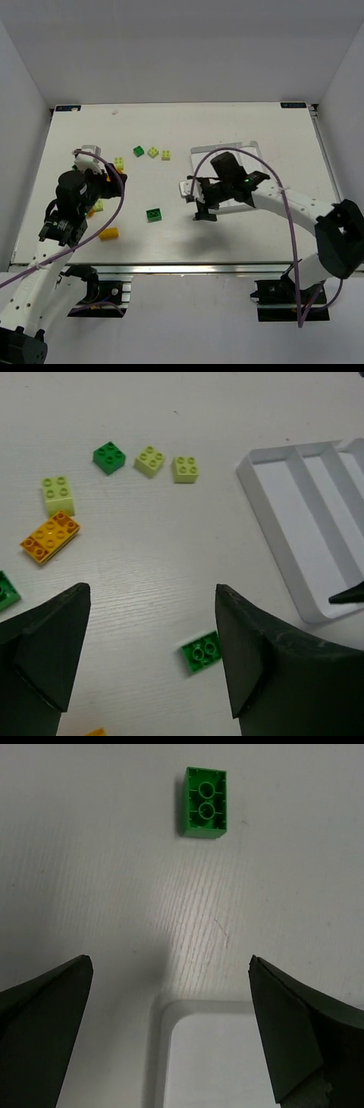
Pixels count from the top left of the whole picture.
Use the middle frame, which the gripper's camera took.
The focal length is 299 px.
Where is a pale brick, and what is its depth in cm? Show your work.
Position in the image: (58, 495)
Opposite edges: (54, 477), (60, 511)
Size in pixels = sqrt((60 - 54)^2 + (511 - 477)^2) = 35 px
Physical size ≈ 4.4 cm
Distance from the camera = focal length * physical size / size in pixels = 299 * 4.4 / 35 = 37.6 cm
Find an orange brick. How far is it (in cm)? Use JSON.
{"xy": [50, 536], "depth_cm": 34.0}
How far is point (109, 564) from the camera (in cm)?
36.6
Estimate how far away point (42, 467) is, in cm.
38.9
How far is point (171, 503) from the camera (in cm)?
41.9
